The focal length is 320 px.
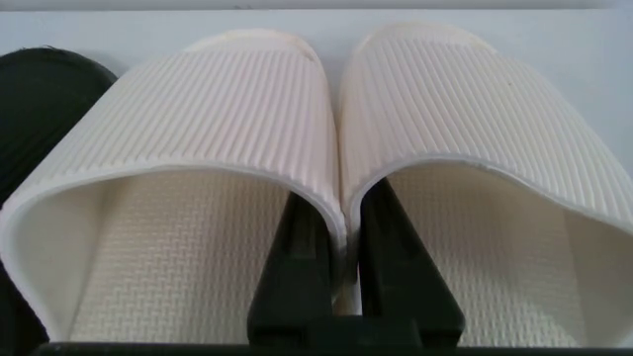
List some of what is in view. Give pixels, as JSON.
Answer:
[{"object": "white slippers", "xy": [228, 109]}]

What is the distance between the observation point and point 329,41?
0.22 meters

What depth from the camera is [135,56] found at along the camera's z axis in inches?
8.69
